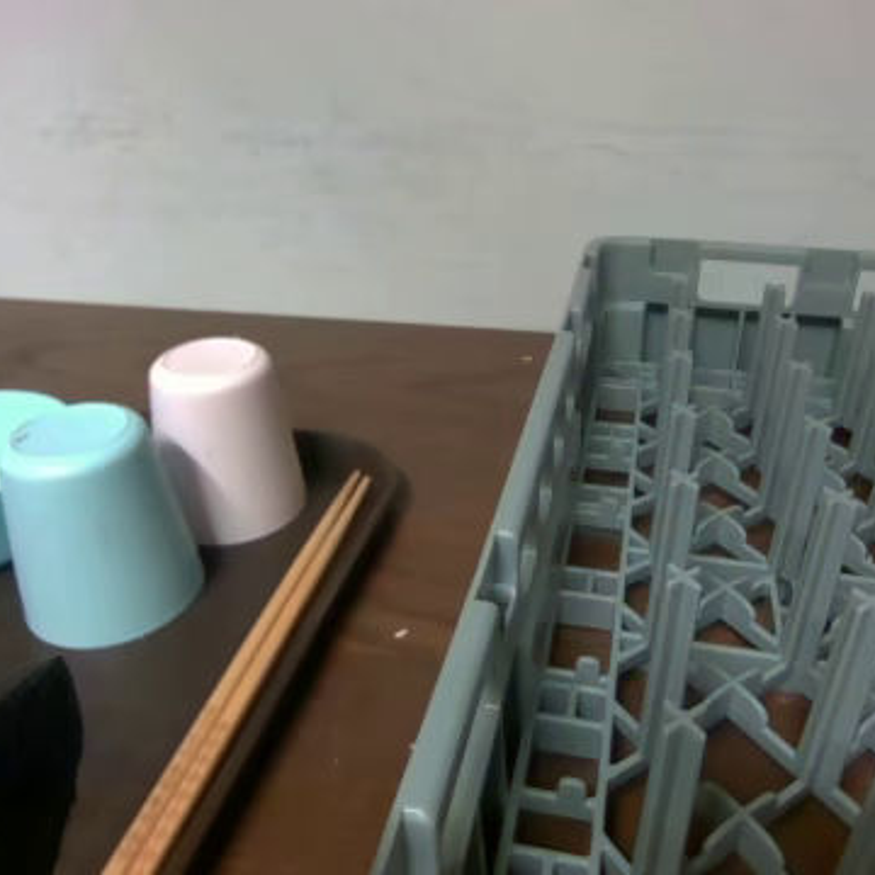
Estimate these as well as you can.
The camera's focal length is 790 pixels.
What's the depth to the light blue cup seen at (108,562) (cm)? The camera is 31.2 centimeters from the light blue cup seen at (108,562).
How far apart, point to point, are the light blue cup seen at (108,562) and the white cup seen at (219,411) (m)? I get 0.081 meters.
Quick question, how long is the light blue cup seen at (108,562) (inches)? I'd guess 3.9 inches.
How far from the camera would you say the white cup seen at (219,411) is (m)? That's 0.357 meters.
